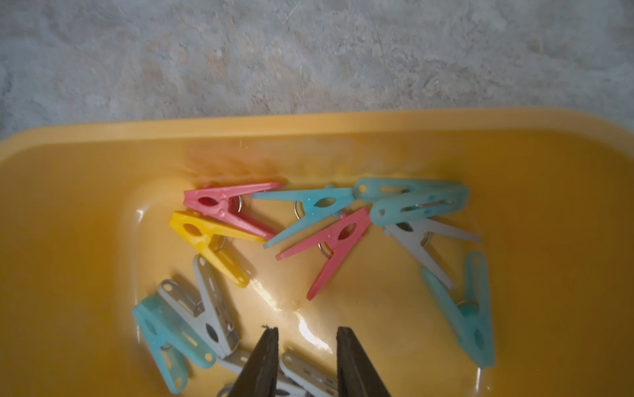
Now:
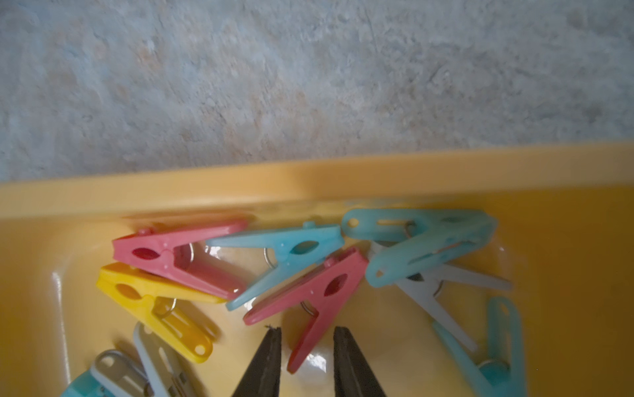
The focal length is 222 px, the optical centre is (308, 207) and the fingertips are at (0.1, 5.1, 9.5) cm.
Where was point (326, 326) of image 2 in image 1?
[337, 265]
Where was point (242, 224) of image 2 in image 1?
[279, 184]
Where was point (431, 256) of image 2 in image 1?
[418, 208]
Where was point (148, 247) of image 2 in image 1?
[210, 197]
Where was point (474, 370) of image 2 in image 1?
[452, 307]
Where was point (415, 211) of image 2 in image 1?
[409, 180]
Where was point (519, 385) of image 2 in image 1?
[485, 318]
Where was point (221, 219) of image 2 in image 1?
[263, 180]
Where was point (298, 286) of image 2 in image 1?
[319, 231]
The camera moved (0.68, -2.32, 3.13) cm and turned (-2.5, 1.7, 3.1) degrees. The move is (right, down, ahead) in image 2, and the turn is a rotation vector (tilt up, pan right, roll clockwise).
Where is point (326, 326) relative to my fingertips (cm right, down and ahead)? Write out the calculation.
In image 1: (337, 265)
Lens distortion: small
Without the rotation = (337, 265) rotated by (2.5, -1.7, -3.1) degrees = (333, 253)
Parallax in y = 253 - 326 = -73 px
Pixels from centre = 253 - 207 = 46 px
Depth = (focal length * move down - pixels from centre * move ahead) / parallax = (222 * (-2.32) - 46 * 3.13) / (-73) = (-515.04 - 143.98) / (-73) = -659.02 / (-73) = 9.0 cm
Right of the camera: about 0.7 cm
Down from the camera: about 4.5 cm
Offset = (right, down, depth) - fingertips = (0.7, 4.5, 9.0) - (0.1, 5.1, 9.5) = (0.6, -0.6, -0.5) cm
Is that point where the fingertips would close? yes
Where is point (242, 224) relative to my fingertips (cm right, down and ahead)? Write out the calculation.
In image 1: (279, 184)
Lens distortion: small
Without the rotation = (279, 184) rotated by (2.5, -1.7, -3.1) degrees = (271, 176)
Parallax in y = 176 - 224 = -48 px
Pixels from centre = 176 - 207 = -31 px
Depth = (focal length * move down - pixels from centre * move ahead) / parallax = (222 * (-2.32) - (-31) * 3.13) / (-48) = (-515.04 - (-97.03)) / (-48) = -418.01 / (-48) = 8.7 cm
Right of the camera = (x - centre x) * depth / focal length = (242 - 308) * 8.7 / 222 = -2.6 cm
Down from the camera = (y - centre y) * depth / focal length = (224 - 207) * 8.7 / 222 = 0.7 cm
Offset = (right, down, depth) - fingertips = (-2.6, 0.7, 8.7) - (0.1, 5.1, 9.5) = (-2.7, -4.4, -0.8) cm
Is that point where the fingertips would close? no
